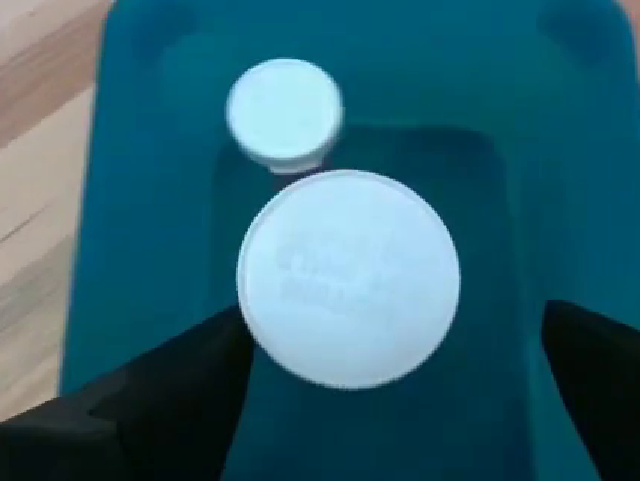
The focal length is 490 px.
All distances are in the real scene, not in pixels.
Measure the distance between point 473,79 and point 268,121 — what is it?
7.6 cm

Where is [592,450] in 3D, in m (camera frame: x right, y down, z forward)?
(0.050, 0.038, 0.085)

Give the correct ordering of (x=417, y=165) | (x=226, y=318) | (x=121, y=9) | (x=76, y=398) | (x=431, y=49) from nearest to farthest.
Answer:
1. (x=76, y=398)
2. (x=226, y=318)
3. (x=121, y=9)
4. (x=431, y=49)
5. (x=417, y=165)

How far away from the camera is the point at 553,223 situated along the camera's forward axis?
0.488ft

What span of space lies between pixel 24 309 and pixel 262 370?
8.3 centimetres

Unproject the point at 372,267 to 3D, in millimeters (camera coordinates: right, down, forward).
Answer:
(11, 6, 99)

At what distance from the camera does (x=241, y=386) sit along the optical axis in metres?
0.10

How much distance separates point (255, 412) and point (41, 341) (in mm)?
75

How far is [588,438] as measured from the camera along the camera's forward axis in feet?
0.28

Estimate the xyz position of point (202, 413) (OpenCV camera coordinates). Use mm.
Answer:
(-19, 28, 81)

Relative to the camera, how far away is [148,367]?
0.08 metres

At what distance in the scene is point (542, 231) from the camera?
0.513ft

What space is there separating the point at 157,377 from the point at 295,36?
103mm

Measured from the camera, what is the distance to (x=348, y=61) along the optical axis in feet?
0.48

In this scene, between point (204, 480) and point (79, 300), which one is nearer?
point (204, 480)

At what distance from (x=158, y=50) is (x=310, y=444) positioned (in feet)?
0.40

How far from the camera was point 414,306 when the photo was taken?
0.10m

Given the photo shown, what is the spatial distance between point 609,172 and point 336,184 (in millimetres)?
70

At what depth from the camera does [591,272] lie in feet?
0.41

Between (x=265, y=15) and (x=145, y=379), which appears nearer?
(x=145, y=379)

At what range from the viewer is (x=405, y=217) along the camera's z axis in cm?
10.2

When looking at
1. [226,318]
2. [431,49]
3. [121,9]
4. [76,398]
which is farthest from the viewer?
[431,49]

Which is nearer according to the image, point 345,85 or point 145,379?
point 145,379
